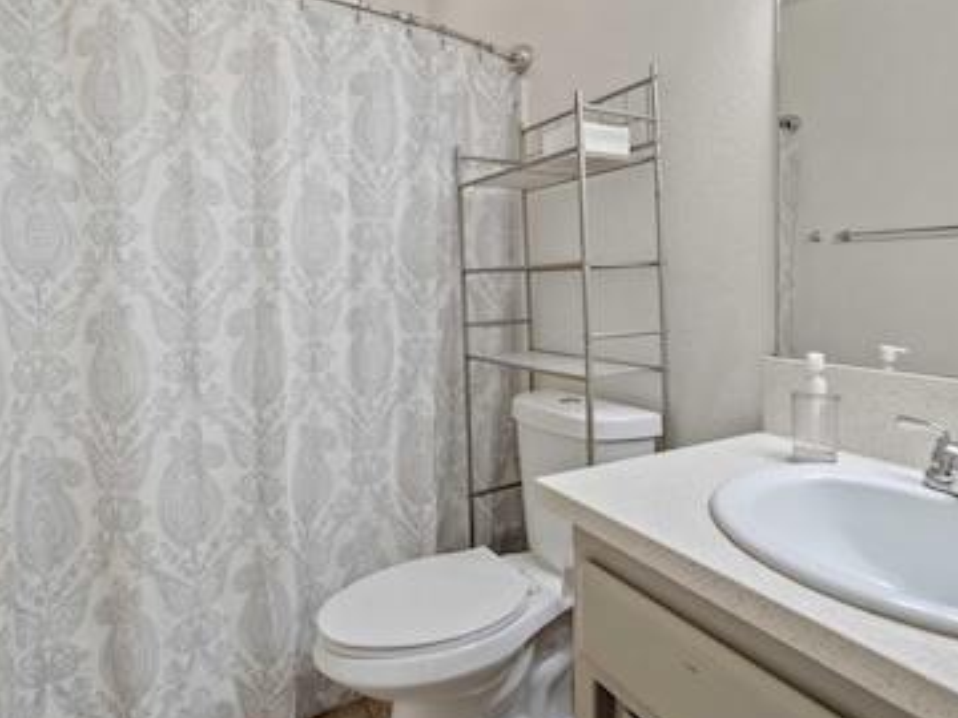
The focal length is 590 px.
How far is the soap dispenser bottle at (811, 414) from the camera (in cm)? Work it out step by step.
Opposite edges: (814, 352), (814, 463)
Actual size ≈ 17.9 cm
Apparent size = 463 − 352 = 111 px
Depth = focal length × actual size ÷ apparent size = 590 × 17.9 ÷ 111 = 95.1 cm
